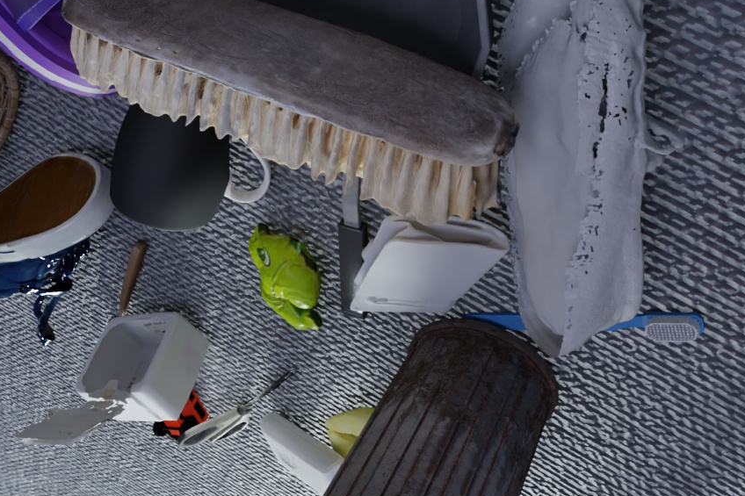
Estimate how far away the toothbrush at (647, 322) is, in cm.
56.3
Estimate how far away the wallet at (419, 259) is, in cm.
55.8
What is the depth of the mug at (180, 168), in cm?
59.8
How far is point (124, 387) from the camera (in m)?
0.716
